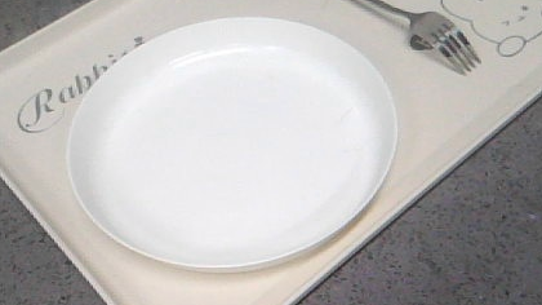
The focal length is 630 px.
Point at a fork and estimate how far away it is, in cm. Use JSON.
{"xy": [431, 31], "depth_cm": 40.8}
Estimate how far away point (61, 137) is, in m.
0.384
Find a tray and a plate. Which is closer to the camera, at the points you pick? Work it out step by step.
Tray: pixel (534, 7), depth ≈ 41.9 cm
Plate: pixel (236, 138), depth ≈ 37.1 cm
Comparison: 37.1 < 41.9
Closer: plate
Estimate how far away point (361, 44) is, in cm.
41.2
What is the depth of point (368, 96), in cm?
37.1
